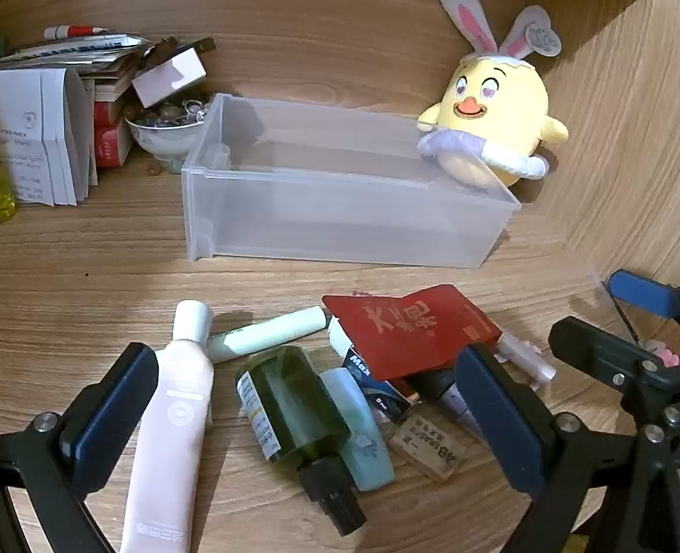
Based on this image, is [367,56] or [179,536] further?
[367,56]

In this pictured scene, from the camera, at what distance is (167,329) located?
0.674 ft

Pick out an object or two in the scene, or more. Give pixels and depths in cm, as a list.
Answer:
- yellow chick plush (494, 124): 35.6 cm
- teal bottle (366, 439): 17.0 cm
- pink tube (171, 427): 14.2 cm
- dark green bottle (296, 410): 15.1 cm
- red tea pouch (412, 328): 19.8 cm
- bowl (165, 130): 29.1 cm

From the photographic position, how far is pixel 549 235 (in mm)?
399

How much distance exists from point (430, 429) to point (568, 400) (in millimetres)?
133

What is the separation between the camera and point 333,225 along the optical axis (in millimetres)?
254

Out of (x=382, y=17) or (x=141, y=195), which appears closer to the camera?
(x=141, y=195)

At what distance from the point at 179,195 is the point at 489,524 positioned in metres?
0.36

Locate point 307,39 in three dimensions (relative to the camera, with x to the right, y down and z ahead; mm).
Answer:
(-33, -284, 362)

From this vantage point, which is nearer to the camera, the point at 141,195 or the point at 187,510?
the point at 187,510

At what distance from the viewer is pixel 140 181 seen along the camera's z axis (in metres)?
0.31

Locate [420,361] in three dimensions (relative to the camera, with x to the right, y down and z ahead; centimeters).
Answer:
(4.0, 4.3, 17.3)

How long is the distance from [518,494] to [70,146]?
0.42 meters

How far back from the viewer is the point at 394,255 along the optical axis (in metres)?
0.29

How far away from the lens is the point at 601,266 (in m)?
0.35

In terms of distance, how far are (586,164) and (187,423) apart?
47.9 centimetres

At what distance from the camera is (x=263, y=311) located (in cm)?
23.5

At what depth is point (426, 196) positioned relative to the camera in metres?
0.24
